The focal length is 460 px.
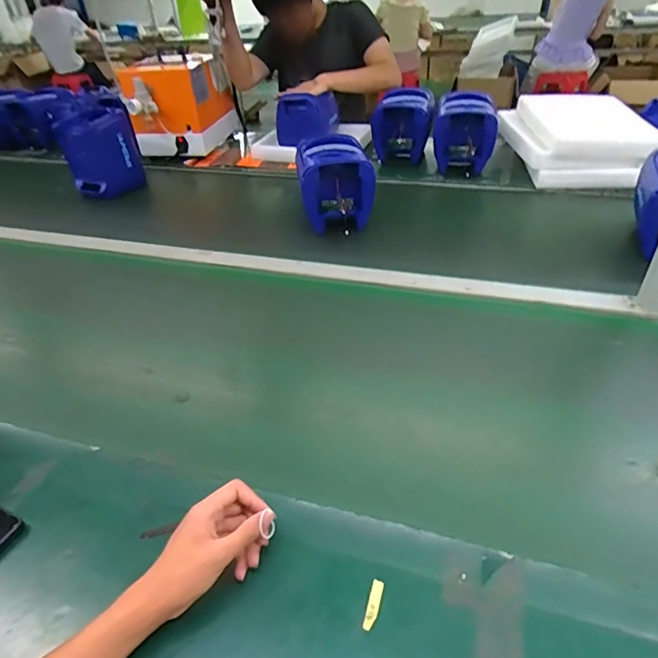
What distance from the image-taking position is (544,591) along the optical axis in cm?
45.8

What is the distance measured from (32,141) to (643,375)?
2616mm

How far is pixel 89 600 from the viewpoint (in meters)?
0.486

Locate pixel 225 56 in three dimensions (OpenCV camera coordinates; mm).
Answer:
(-375, -990, 1677)

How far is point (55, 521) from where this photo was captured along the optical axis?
55.9 centimetres

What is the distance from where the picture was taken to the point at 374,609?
0.455 metres

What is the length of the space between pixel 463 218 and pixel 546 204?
0.216 meters

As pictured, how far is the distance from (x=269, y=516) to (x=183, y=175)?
1384 mm

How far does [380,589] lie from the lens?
1.539ft

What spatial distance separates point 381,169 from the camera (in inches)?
60.06

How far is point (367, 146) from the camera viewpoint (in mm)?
1610

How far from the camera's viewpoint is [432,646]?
1.403ft

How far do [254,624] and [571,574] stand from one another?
0.321 m

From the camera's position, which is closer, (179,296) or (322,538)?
(322,538)

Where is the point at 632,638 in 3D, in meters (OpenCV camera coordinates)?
(0.276, 0.281, 0.420)

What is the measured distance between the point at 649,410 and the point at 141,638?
78.0 centimetres

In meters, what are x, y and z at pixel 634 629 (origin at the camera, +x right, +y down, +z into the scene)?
(0.281, 0.276, 0.425)

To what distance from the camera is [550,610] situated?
445 mm

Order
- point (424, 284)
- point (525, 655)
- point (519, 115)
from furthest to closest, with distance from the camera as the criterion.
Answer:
point (519, 115) > point (424, 284) > point (525, 655)

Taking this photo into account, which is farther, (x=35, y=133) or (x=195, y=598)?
(x=35, y=133)

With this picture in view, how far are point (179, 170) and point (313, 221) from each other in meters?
0.705

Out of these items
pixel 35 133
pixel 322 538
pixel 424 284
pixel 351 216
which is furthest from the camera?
pixel 35 133
